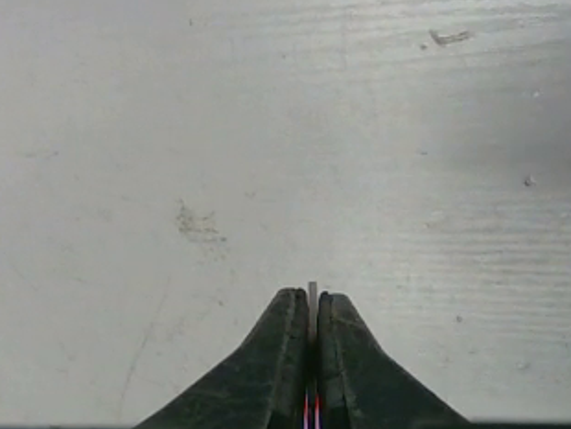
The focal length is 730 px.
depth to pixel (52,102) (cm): 25.2
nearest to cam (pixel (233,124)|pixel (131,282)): pixel (233,124)
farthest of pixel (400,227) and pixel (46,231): pixel (46,231)
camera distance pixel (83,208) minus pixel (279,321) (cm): 13.9
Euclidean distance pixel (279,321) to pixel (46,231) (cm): 17.4
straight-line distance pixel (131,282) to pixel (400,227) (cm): 10.6
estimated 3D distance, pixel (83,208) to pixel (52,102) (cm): 3.8
